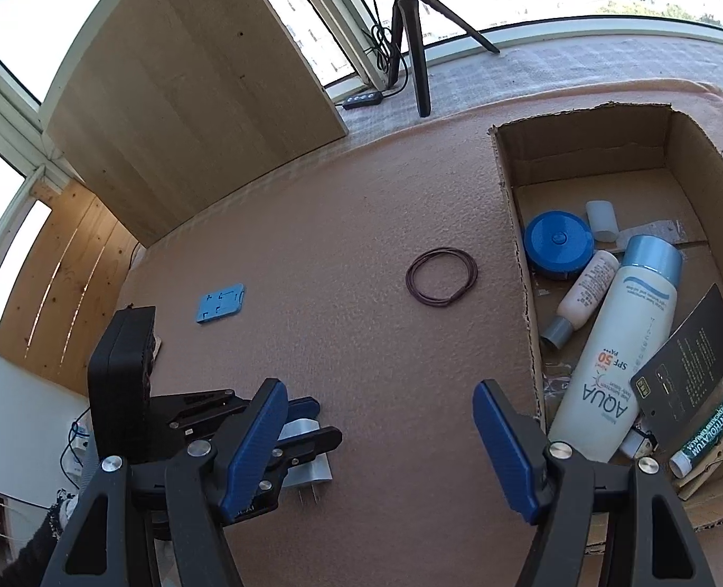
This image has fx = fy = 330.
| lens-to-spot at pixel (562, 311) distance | 16.2 centimetres. |
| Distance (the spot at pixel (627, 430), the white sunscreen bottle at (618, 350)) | 4.2 centimetres. |
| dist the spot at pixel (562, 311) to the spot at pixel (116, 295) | 83.0 centimetres. |
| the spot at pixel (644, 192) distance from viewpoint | 17.1 centimetres. |
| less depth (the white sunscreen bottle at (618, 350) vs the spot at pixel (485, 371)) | The white sunscreen bottle at (618, 350). |
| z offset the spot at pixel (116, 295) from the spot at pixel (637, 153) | 44.3 centimetres. |
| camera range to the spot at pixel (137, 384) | 11.1 centimetres. |
